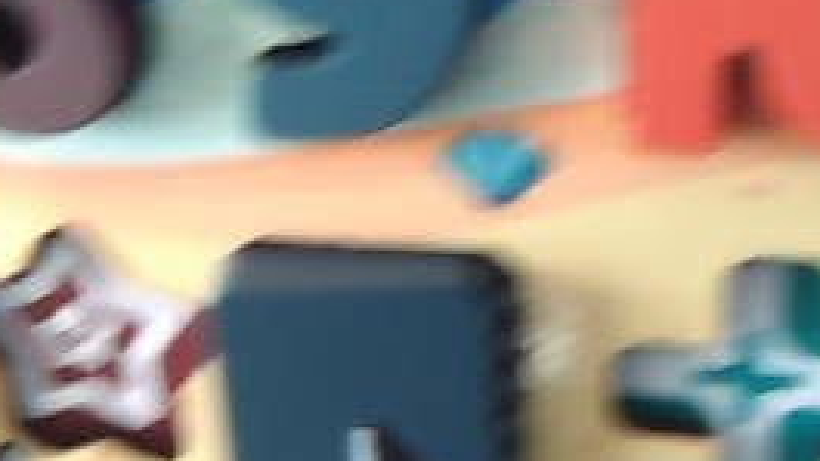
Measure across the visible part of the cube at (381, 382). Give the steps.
True size ≈ 3.5 cm
Edges: (224, 382), (524, 382)
Size in the image = 524 - 224 = 300 px
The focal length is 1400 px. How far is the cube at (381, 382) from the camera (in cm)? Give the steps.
Distance from the camera = focal length · true size / size in the image = 1400 · 3.5 / 300 = 16.3 cm
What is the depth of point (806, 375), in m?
0.16
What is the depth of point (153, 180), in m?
0.17
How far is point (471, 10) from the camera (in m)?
0.14
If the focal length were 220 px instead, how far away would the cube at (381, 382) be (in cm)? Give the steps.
Distance from the camera = focal length · true size / size in the image = 220 · 3.5 / 300 = 2.6 cm
